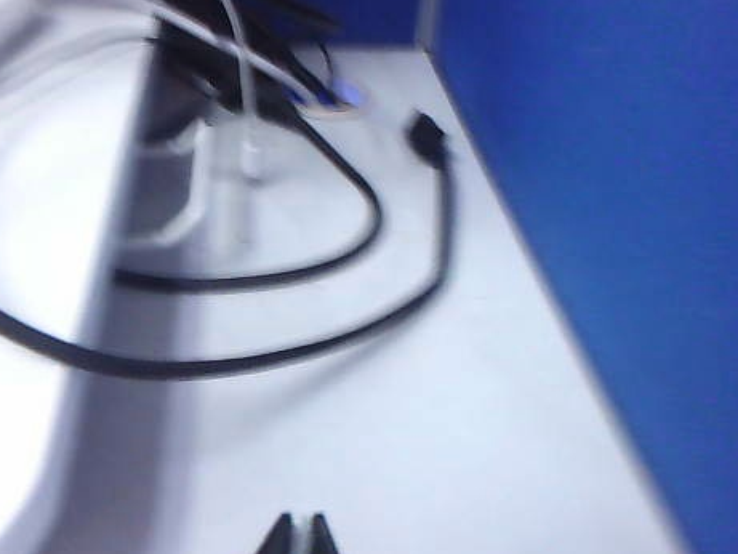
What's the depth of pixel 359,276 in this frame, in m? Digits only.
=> 0.357
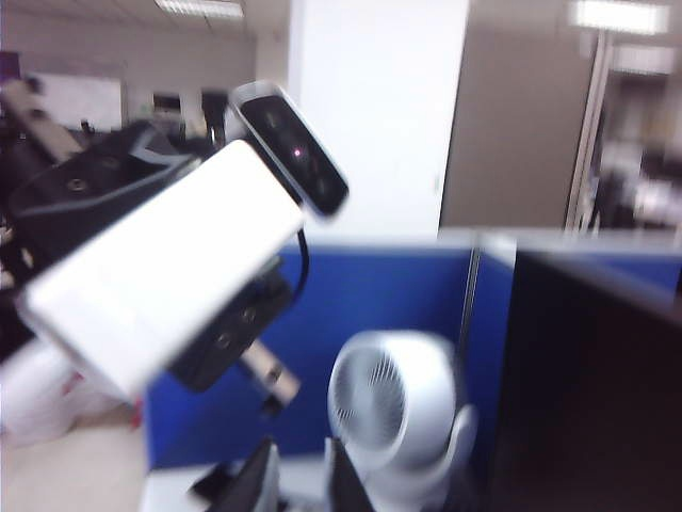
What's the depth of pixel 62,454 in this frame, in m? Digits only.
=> 2.083
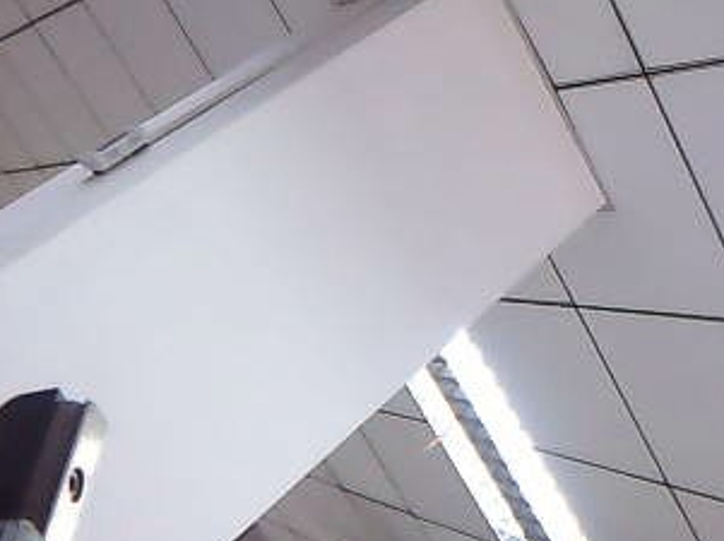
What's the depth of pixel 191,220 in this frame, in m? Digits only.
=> 1.745
